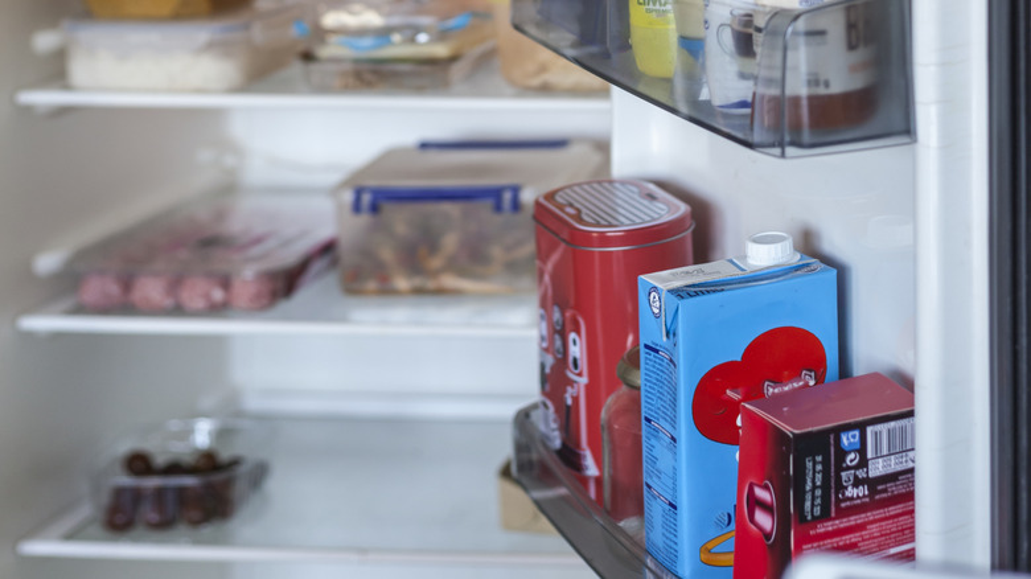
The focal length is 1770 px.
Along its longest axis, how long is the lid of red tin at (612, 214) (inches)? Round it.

4 inches

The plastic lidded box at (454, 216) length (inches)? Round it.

9 inches

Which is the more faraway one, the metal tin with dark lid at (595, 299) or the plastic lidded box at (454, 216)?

the plastic lidded box

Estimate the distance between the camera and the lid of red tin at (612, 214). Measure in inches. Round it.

41 inches

